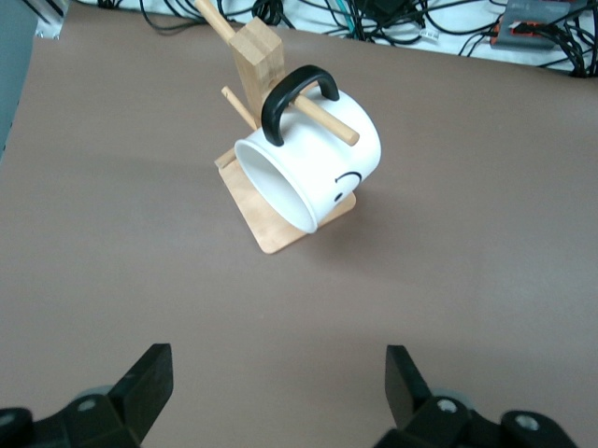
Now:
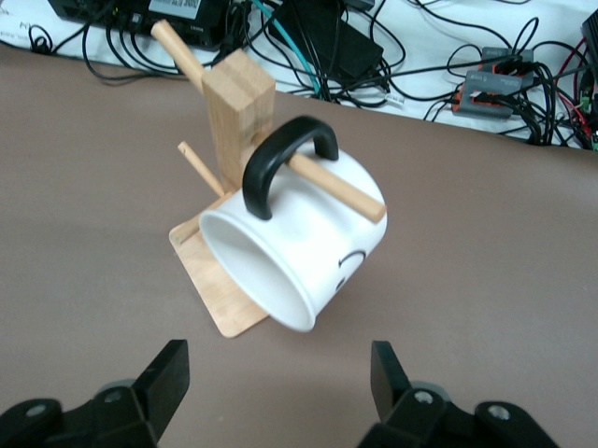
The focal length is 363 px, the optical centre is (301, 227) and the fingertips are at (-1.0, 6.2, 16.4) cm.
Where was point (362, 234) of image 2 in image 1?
[356, 158]
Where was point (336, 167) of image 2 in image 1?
[333, 105]
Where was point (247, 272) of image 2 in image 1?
[274, 192]
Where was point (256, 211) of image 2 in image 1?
[271, 139]
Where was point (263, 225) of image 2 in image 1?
[277, 150]
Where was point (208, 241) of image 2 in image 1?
[243, 165]
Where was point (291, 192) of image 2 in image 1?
[299, 125]
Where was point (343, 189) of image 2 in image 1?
[329, 122]
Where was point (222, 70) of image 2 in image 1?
[243, 34]
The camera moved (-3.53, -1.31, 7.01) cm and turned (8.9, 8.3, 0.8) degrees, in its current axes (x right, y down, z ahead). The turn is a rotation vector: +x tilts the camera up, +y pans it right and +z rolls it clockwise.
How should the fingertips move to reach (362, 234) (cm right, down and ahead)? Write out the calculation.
Same point in image 1: (356, 158)
Lens distortion: small
Corrected for the turn = (356, 158) rotated by (-8.9, -8.3, -0.8) degrees = (302, 215)
Disparity in x = 302 − 362 = -60 px
Pixels from centre = 302 − 301 = 1 px
Depth = (focal length × move right − pixels from centre × move ahead) ÷ disparity = (363 × (-3.53) − 1 × 7.01) ÷ (-60) = (-1281.39 − 7.01) ÷ (-60) = -1288.4 ÷ (-60) = 21.5 cm
Right of the camera = (x − centre x) × depth ÷ focal length = (362 − 301) × 21.5 ÷ 363 = 3.6 cm
Down from the camera = (y − centre y) × depth ÷ focal length = (234 − 227) × 21.5 ÷ 363 = 0.4 cm
From the fingertips = (right, down, depth) − fingertips = (3.6, 0.4, 21.5) − (-1.0, 6.2, 16.4) = (4.6, -5.8, 5.1) cm
Would closing now pinch that exact spot? no
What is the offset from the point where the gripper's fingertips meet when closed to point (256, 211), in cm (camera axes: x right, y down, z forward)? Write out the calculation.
Same point in image 1: (271, 139)
Lens distortion: small
Corrected for the turn = (271, 139) rotated by (-8.9, -8.3, -0.8) degrees = (218, 197)
Disparity in x = 218 − 256 = -38 px
Pixels from centre = 218 − 301 = -83 px
Depth = (focal length × move right − pixels from centre × move ahead) ÷ disparity = (363 × (-3.53) − (-83) × 7.01) ÷ (-38) = (-1281.39 − (-581.83)) ÷ (-38) = -699.56 ÷ (-38) = 18.4 cm
Right of the camera = (x − centre x) × depth ÷ focal length = (256 − 301) × 18.4 ÷ 363 = -2.3 cm
Down from the camera = (y − centre y) × depth ÷ focal length = (211 − 227) × 18.4 ÷ 363 = -0.8 cm
From the fingertips = (right, down, depth) − fingertips = (-2.3, -0.8, 18.4) − (-1.0, 6.2, 16.4) = (-1.3, -7.0, 2.0) cm
Would closing now pinch that exact spot? no
